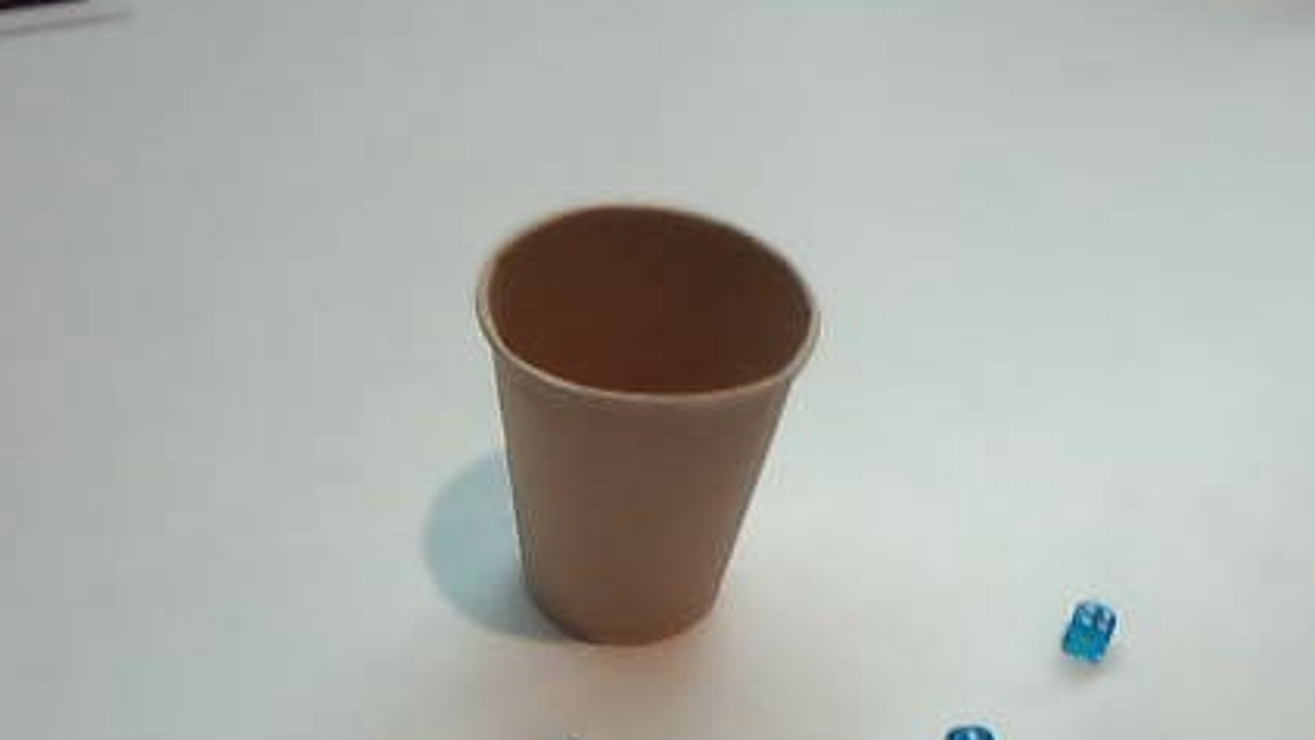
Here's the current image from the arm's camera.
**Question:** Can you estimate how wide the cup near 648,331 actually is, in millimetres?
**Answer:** roughly 64 millimetres

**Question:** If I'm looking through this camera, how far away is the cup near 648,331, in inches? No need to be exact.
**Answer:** It's 14 inches away.

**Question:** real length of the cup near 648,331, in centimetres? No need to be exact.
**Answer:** Best guess, 10 centimetres.

